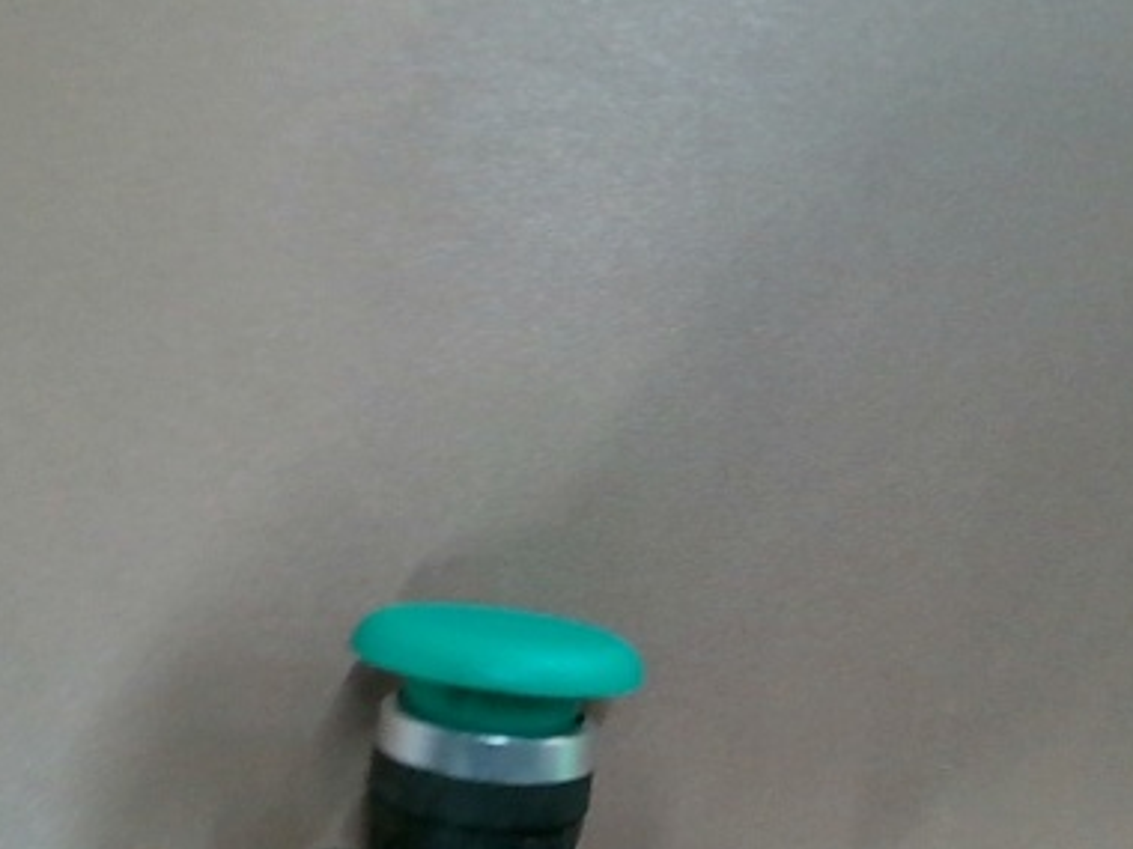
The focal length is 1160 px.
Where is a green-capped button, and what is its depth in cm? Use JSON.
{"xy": [481, 665], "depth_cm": 14.2}
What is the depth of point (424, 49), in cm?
17.4
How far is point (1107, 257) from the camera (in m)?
0.185
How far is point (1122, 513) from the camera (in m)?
0.183
